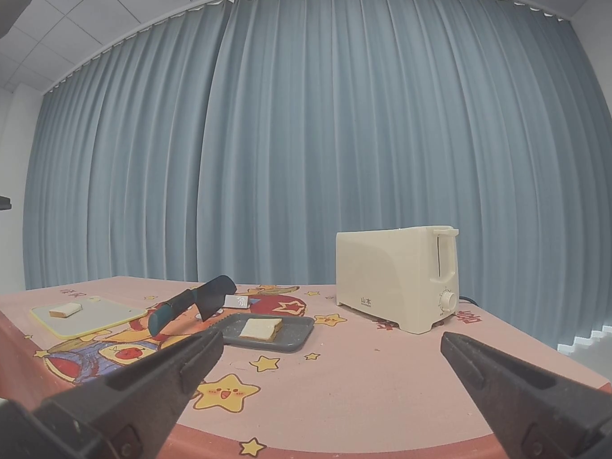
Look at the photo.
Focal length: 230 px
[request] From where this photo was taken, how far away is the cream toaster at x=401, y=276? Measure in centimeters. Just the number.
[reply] 34.4
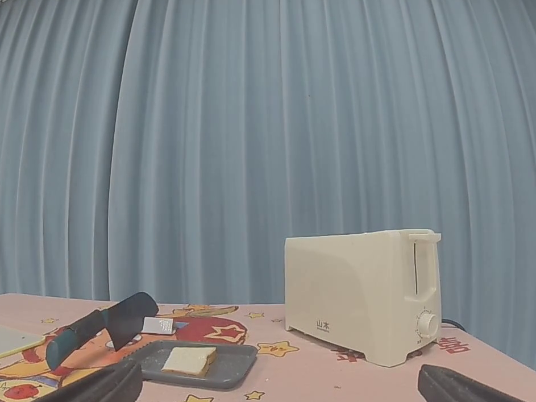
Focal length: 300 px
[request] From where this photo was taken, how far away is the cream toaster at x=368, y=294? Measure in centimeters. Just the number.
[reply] 34.3
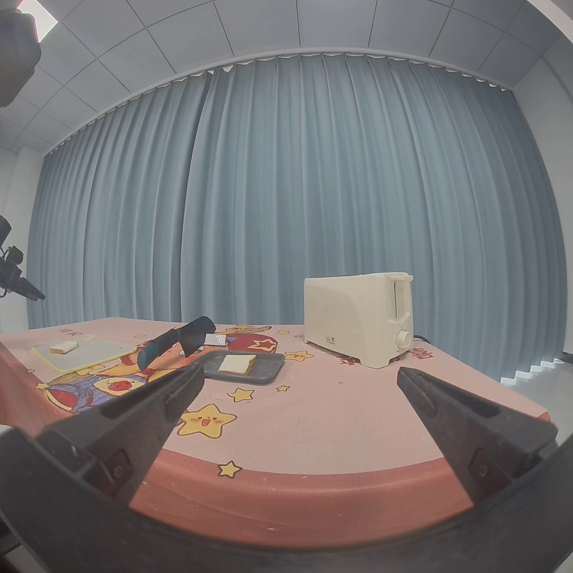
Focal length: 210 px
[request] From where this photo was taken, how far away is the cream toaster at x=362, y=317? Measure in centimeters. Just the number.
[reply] 34.3
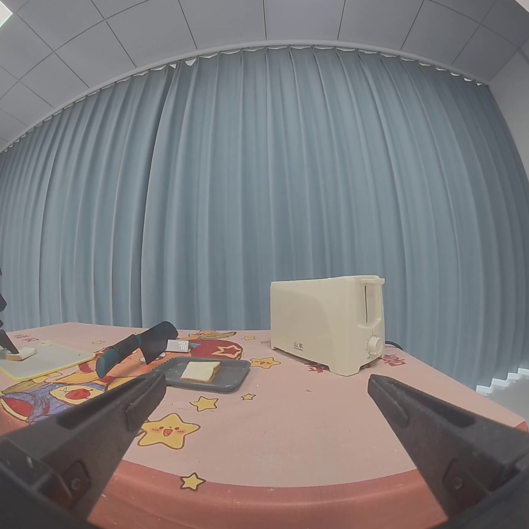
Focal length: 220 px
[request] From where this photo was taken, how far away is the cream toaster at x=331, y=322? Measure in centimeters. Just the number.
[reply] 34.3
